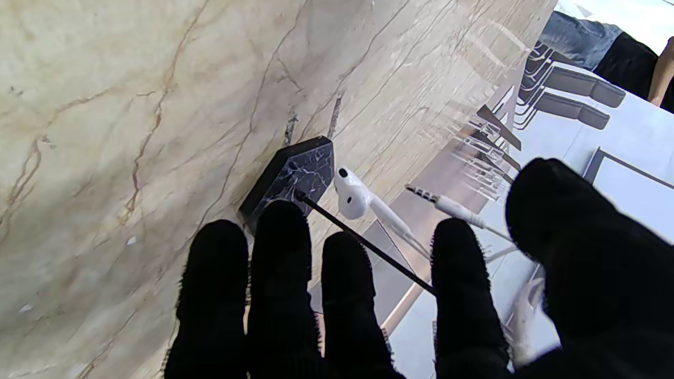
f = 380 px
quick check: the spot at x=152, y=7 or the spot at x=644, y=3 closer to cam? -> the spot at x=152, y=7
If I'm looking through this camera, how far away is the spot at x=316, y=84? -> 26.1 cm
Judging by depth only, is the spot at x=622, y=169 nearer to the viewer than the spot at x=201, y=127? Yes or no? -> no
What's the distance between the spot at x=172, y=126 and the spot at x=262, y=97? -> 5.6 cm
